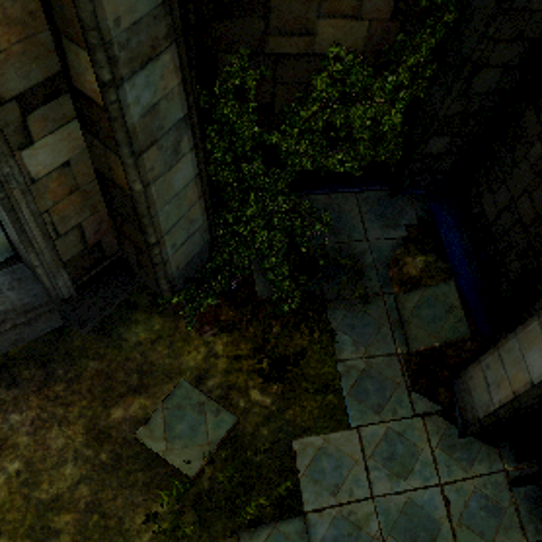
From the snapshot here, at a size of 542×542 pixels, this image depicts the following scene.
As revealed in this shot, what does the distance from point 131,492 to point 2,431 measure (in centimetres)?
156

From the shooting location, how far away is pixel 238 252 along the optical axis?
7.89 meters

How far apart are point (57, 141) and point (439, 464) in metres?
5.19

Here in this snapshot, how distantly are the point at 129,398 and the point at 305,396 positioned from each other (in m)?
1.97

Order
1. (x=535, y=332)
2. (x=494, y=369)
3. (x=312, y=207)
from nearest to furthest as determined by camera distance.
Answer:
(x=535, y=332) → (x=494, y=369) → (x=312, y=207)

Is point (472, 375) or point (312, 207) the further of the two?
point (312, 207)

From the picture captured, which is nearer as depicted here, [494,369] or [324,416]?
[494,369]

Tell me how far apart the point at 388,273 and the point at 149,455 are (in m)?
3.62

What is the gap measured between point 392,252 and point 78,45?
186 inches

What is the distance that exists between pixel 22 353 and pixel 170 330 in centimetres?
169

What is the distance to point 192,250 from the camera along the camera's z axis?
741 centimetres

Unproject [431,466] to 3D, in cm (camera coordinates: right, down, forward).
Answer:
(186, 224, 690)

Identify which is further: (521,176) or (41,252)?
(521,176)

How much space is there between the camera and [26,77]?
513 centimetres

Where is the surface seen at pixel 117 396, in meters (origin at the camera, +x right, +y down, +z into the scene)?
(-1.67, 1.42, 7.28)

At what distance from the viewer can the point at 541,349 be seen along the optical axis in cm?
560

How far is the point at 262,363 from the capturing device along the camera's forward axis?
7271 millimetres

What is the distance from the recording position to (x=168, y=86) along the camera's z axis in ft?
18.2

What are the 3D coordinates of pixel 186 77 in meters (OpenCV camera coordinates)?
(-0.70, -1.70, 5.63)

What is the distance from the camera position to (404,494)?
6.74m

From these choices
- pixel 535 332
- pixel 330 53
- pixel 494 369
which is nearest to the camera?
pixel 535 332

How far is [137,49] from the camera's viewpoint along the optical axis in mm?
4998

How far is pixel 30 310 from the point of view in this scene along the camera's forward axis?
286 inches
